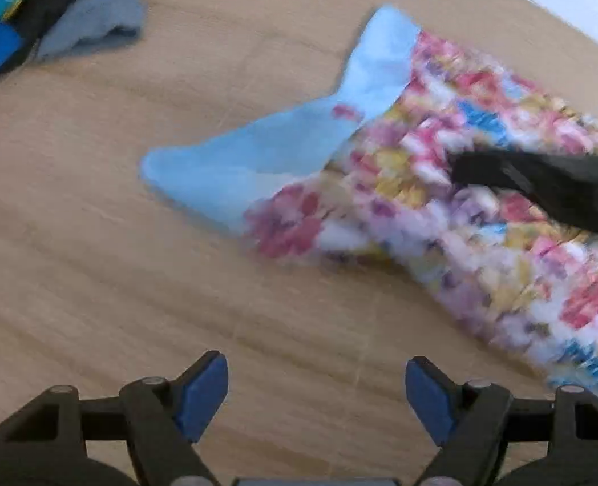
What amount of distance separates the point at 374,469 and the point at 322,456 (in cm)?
2.7

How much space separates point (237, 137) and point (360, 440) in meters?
0.196

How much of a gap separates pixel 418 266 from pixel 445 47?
29.5 cm

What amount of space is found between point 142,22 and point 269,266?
0.860 ft

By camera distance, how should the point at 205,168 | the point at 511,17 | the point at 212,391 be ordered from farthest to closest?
the point at 511,17, the point at 205,168, the point at 212,391

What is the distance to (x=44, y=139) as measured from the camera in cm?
25.2

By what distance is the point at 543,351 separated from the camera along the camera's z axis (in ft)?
0.727

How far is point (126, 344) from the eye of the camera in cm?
19.7

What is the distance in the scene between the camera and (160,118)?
27.8 centimetres

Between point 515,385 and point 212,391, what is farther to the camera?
point 515,385

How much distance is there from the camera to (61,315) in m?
0.196

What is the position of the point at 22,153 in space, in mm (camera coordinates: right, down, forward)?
(-190, -61, 243)

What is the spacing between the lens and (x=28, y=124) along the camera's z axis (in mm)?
256

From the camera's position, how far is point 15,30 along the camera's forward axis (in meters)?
0.270

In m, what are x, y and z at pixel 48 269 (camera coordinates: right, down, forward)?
(-0.140, 0.014, 0.207)

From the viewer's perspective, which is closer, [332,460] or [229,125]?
[332,460]

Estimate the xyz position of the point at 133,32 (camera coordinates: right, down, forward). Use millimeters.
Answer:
(-147, -185, 322)

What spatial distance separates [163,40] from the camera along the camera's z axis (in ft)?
1.076

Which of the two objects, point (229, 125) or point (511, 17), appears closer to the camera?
point (229, 125)

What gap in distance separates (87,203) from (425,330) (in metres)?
0.213

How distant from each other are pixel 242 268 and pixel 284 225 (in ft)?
0.114

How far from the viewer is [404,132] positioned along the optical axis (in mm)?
310

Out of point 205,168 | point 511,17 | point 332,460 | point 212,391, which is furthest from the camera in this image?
point 511,17
